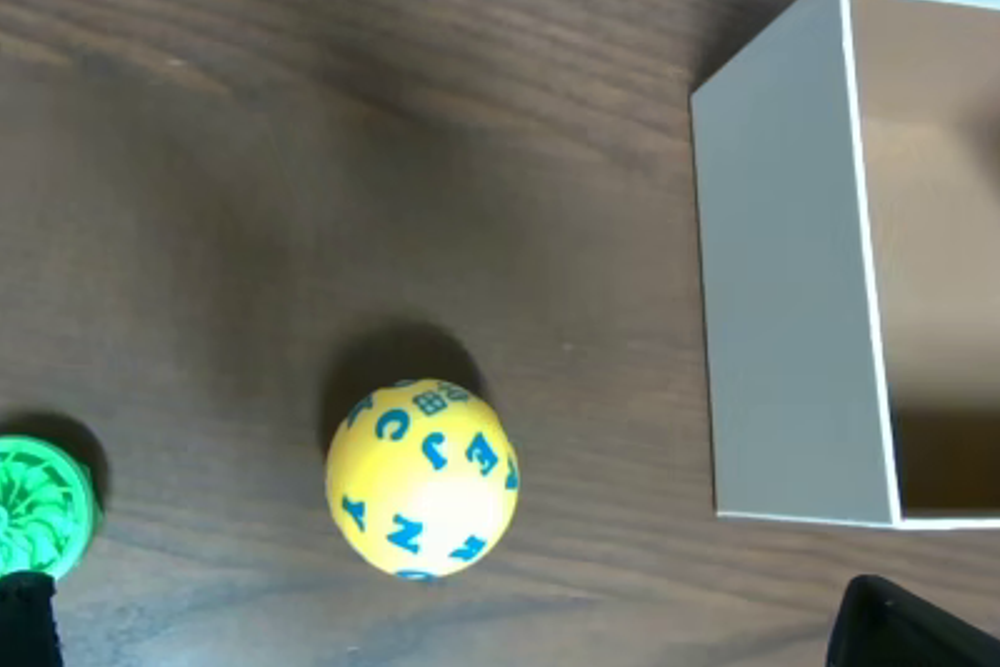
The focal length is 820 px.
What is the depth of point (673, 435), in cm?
33.7
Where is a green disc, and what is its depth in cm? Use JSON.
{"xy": [8, 520], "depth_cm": 25.6}
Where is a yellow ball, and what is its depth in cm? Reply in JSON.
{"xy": [418, 453], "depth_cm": 25.2}
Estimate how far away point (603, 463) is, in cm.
32.9
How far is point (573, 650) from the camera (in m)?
0.313
